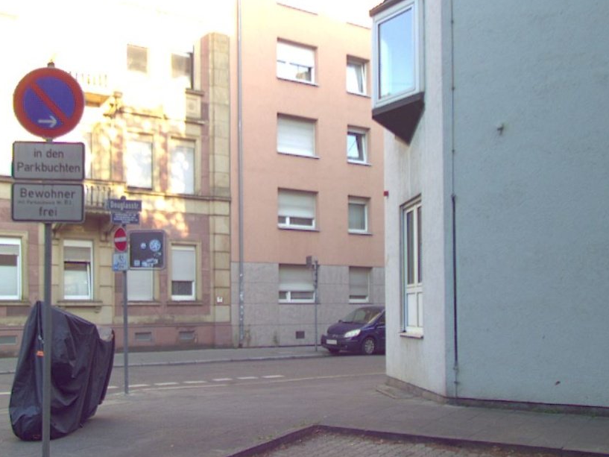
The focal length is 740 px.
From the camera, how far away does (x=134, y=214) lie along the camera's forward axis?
12439mm

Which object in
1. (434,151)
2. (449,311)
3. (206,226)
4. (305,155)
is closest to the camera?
(449,311)

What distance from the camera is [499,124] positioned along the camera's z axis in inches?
405

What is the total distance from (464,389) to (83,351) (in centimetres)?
503

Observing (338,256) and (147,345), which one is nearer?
(147,345)

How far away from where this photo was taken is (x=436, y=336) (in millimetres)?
10844

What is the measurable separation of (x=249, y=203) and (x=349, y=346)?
6.21 meters

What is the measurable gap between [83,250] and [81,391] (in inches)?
586

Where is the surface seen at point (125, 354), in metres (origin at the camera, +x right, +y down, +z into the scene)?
(-3.03, 2.07, 12.24)

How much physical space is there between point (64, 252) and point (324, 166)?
11140mm

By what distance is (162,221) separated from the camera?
24484mm

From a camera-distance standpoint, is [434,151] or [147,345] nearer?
[434,151]

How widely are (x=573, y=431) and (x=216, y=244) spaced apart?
18.3 meters

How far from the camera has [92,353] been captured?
857 centimetres

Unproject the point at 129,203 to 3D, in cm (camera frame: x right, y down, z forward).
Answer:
(-299, -44, 1253)

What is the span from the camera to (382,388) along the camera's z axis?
43.0 ft

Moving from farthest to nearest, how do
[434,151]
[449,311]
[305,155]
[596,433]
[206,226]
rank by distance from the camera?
1. [305,155]
2. [206,226]
3. [434,151]
4. [449,311]
5. [596,433]

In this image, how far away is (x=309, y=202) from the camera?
1138 inches

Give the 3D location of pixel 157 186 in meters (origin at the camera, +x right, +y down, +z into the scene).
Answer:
(-4.87, -1.35, 24.45)

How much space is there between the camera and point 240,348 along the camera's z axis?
25.8 m

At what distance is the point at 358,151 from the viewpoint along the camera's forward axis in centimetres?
3192

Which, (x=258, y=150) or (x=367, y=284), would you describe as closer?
(x=258, y=150)

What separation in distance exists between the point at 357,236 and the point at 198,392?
17664mm
